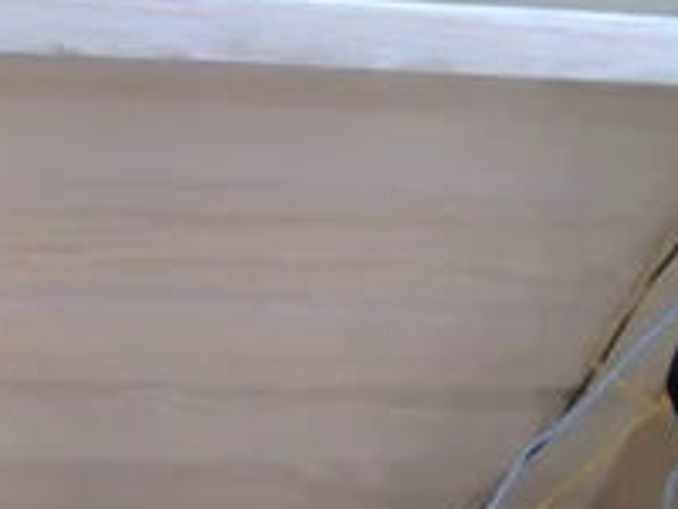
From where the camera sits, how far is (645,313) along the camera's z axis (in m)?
1.05

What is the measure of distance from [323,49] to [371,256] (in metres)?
0.72

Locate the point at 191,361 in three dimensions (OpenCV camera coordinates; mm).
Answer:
(-132, 96, 1004)

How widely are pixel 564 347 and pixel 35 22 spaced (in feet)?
2.94

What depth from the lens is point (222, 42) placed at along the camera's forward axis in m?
0.25

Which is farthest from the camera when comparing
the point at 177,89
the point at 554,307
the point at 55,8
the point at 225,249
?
the point at 554,307

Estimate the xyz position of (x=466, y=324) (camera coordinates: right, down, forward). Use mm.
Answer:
(111, 65, 1037)

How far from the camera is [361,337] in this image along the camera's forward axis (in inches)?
40.37

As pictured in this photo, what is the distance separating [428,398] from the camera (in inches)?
42.94

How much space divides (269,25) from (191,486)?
91.6 cm

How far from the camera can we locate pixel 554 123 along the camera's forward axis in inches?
36.29

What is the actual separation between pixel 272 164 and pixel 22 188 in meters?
0.20

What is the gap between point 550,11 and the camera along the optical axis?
0.26 m

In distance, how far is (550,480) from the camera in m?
1.18

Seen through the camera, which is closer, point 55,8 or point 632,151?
point 55,8

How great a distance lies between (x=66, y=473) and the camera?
3.489 ft

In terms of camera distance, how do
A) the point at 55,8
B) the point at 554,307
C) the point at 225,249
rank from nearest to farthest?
the point at 55,8 < the point at 225,249 < the point at 554,307

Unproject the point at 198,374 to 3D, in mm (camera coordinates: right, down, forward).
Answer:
(-127, 109, 1014)

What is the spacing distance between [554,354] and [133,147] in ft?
1.49

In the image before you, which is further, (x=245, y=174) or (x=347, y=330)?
(x=347, y=330)

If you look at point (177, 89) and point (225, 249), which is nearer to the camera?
point (177, 89)

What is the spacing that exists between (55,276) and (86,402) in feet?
0.49

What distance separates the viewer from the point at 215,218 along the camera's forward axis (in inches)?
35.89
